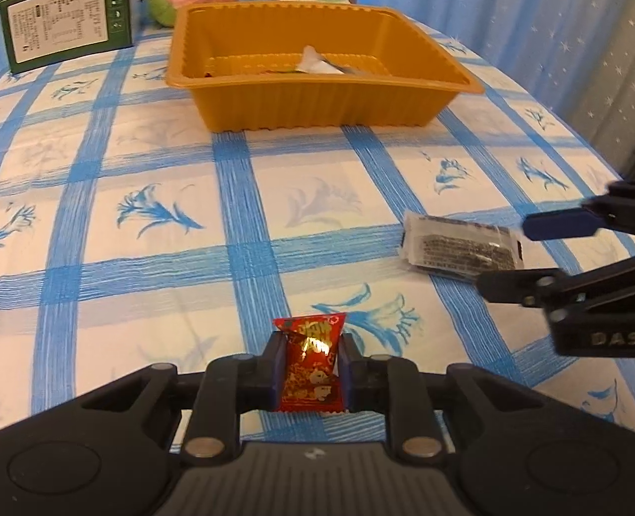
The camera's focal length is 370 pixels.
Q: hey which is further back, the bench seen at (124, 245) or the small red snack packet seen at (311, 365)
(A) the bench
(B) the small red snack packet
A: A
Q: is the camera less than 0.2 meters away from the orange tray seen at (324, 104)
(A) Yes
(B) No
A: B
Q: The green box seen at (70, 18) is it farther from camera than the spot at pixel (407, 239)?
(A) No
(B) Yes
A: B
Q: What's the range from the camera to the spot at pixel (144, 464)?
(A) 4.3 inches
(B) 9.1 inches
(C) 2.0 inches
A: C
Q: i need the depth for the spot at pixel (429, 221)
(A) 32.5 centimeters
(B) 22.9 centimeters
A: B
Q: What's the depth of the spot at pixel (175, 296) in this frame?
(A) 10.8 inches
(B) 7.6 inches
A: B
